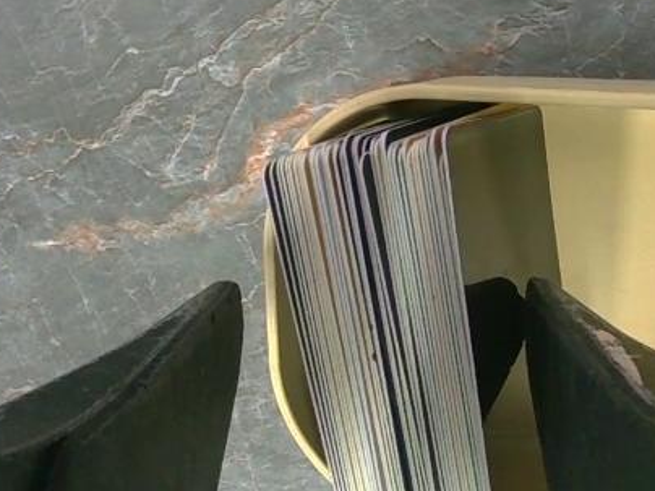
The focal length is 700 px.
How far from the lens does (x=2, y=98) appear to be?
24.3cm

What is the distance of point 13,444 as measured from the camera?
2.83 inches

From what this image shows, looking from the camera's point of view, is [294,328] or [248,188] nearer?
[294,328]

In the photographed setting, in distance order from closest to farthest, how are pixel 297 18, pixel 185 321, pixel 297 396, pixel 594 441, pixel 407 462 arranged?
1. pixel 594 441
2. pixel 185 321
3. pixel 407 462
4. pixel 297 396
5. pixel 297 18

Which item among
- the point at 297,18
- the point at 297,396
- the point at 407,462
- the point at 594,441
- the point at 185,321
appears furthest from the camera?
the point at 297,18

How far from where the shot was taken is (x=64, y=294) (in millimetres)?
257

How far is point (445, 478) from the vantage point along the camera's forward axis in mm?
138

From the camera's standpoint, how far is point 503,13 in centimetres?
16.4

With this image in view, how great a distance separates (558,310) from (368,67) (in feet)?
0.300

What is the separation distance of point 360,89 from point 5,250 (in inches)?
6.03

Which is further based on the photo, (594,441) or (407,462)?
(407,462)

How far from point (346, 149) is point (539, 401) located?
0.195 ft

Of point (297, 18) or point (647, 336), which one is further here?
point (297, 18)

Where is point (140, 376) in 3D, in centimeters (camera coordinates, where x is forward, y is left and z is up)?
(9.6, 2.4, -1.7)

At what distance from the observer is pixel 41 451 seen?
7.0cm

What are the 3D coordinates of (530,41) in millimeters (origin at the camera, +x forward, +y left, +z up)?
(163, -49, 49)

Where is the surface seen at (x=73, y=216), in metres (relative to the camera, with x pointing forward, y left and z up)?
(0.244, 0.085, 0.010)

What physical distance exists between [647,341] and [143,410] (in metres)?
0.126

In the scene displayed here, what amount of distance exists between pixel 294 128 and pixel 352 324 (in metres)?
0.079

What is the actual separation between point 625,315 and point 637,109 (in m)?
0.050

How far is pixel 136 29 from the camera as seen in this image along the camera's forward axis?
212 millimetres

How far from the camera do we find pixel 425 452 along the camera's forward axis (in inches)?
5.45

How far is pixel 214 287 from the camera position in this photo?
139 mm
